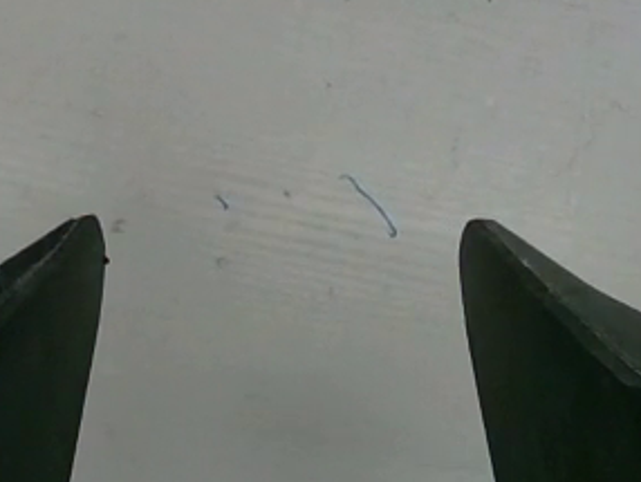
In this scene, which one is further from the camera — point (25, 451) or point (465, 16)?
point (465, 16)

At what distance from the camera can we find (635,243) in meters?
0.27

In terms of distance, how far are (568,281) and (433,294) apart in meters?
0.15

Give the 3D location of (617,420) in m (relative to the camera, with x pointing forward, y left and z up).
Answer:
(0.084, -0.027, -0.016)

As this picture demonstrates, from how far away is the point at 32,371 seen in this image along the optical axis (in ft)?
0.36

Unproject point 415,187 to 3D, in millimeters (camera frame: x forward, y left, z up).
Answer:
(269, -29, 17)

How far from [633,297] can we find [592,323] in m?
0.18

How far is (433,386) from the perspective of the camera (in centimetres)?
26.1

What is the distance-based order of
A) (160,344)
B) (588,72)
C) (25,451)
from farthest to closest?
(588,72) → (160,344) → (25,451)

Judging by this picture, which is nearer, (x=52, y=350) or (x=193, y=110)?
(x=52, y=350)

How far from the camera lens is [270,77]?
27.1 centimetres

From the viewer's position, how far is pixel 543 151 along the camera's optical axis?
0.27 meters

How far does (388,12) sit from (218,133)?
0.07 m

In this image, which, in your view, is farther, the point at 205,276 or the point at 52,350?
the point at 205,276

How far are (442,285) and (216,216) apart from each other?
0.230ft

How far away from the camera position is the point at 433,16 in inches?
10.93

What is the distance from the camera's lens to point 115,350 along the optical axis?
0.840 ft

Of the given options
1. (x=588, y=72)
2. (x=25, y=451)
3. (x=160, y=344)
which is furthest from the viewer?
(x=588, y=72)

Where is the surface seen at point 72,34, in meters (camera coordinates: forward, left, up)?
(0.269, 0.078, 0.065)

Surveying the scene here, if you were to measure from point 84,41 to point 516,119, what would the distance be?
0.14 metres

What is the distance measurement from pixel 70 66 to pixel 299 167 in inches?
3.06

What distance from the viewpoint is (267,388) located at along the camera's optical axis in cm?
25.7

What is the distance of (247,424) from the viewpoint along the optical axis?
0.26m
